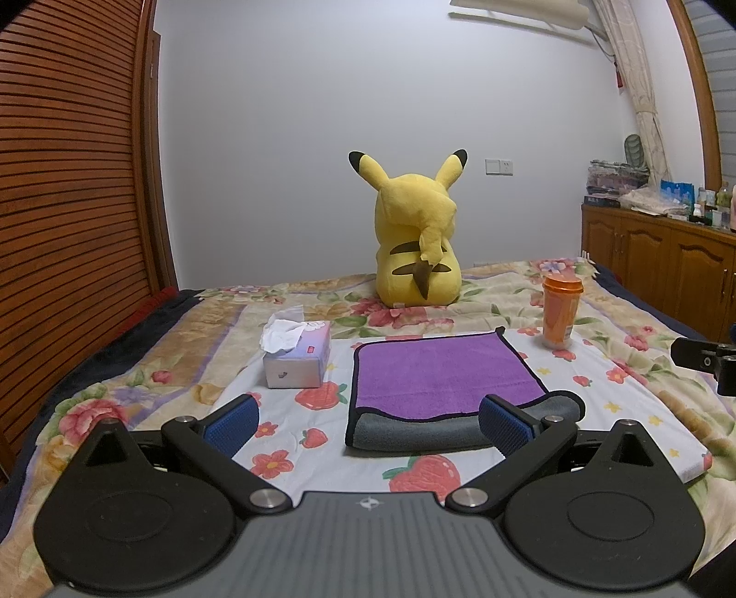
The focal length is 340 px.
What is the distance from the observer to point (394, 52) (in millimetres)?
1484

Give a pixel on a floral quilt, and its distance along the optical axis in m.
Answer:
(506, 294), 0.961 m

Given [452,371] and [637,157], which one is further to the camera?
[637,157]

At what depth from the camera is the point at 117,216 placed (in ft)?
2.290

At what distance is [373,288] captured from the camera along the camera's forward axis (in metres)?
1.051

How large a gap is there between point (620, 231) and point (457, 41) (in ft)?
4.660

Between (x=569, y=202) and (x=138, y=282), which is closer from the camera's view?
(x=138, y=282)

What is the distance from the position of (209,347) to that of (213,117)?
1.590 m

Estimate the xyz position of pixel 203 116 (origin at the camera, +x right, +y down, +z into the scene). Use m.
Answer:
(-0.975, -1.168, 1.550)

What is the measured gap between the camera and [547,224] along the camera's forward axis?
1851 mm

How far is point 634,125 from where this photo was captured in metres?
1.473

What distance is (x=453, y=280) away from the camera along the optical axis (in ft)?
2.942

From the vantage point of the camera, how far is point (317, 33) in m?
1.417

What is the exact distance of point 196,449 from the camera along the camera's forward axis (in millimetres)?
75

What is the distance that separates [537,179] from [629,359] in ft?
5.180

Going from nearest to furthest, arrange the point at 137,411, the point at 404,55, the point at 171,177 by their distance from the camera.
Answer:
the point at 137,411 < the point at 404,55 < the point at 171,177

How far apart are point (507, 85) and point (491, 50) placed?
249 millimetres

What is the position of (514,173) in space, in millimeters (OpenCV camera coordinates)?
(829, -846, 1741)
